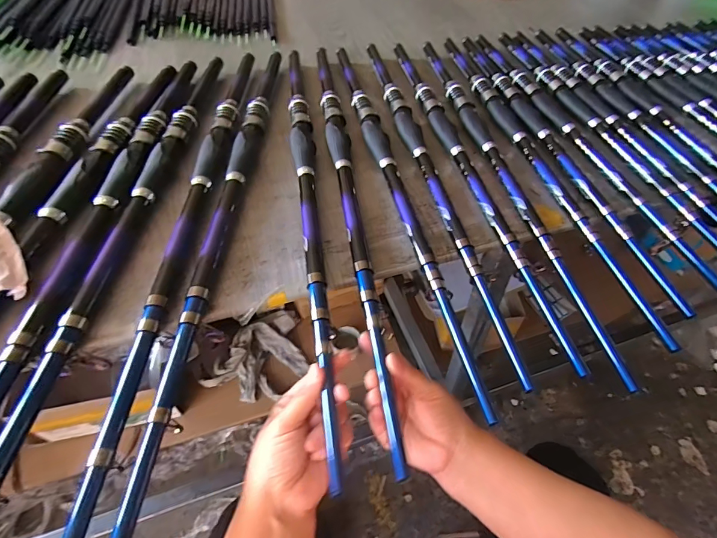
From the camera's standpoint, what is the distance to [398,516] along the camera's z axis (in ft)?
3.178

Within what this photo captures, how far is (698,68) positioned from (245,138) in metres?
0.897

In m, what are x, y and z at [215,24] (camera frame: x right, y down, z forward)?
(-0.268, -0.466, 0.816)

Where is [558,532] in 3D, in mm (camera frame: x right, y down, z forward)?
(159, 208, 305)

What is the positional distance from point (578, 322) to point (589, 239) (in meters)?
0.857

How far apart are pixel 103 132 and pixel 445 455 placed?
57.0cm

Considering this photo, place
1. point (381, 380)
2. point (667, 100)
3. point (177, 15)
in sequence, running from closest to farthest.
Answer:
point (381, 380) < point (667, 100) < point (177, 15)

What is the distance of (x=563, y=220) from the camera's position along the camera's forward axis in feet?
1.540

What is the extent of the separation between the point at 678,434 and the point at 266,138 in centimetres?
131.7

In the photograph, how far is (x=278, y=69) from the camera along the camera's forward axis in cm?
70.2

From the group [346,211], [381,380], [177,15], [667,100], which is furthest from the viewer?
[177,15]

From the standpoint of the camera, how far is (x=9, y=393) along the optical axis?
1.178ft

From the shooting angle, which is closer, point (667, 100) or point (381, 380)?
point (381, 380)

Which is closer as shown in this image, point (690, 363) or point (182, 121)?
point (182, 121)

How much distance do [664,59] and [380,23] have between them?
0.593 m

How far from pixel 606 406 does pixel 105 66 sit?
140.7 centimetres

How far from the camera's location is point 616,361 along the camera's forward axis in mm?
343

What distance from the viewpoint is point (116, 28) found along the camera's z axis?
795 millimetres

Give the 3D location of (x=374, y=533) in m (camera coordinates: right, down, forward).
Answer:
(0.043, 0.628, 0.969)

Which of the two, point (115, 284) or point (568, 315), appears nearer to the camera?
point (115, 284)

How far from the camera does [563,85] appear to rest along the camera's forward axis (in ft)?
2.211

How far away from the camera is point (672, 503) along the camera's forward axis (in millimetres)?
963

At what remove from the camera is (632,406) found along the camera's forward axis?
1109 millimetres
